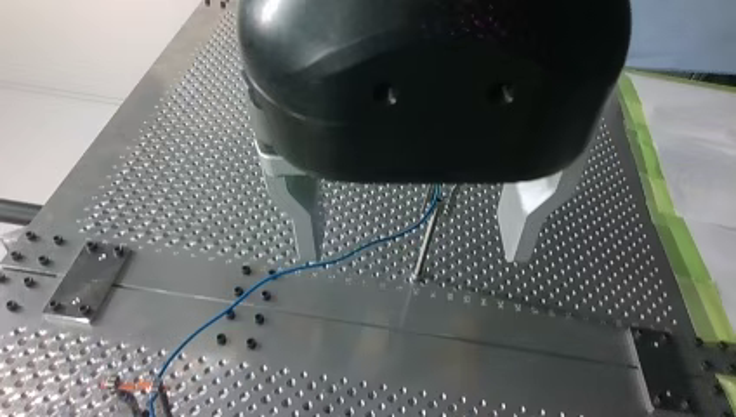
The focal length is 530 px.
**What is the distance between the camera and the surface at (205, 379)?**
~506 millimeters

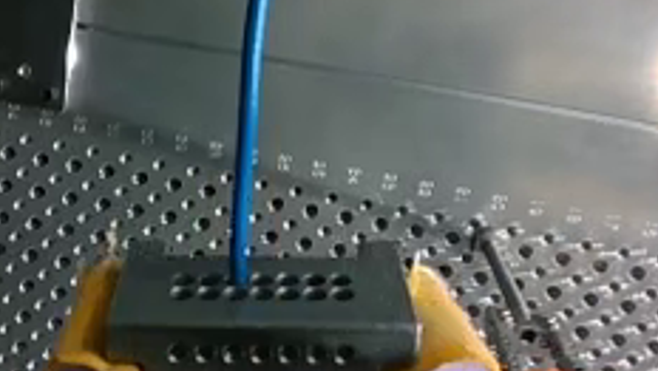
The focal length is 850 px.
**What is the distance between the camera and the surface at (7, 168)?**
~484 millimeters

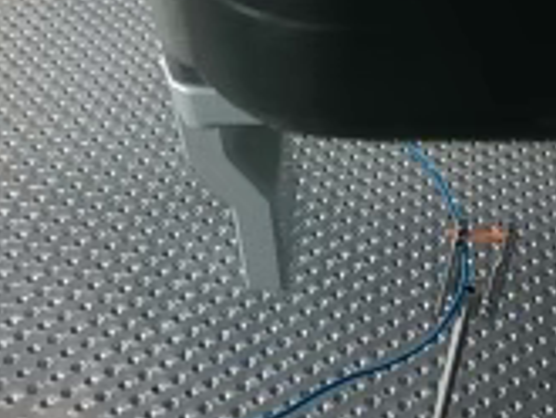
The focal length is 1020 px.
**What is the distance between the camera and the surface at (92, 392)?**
~625 millimeters

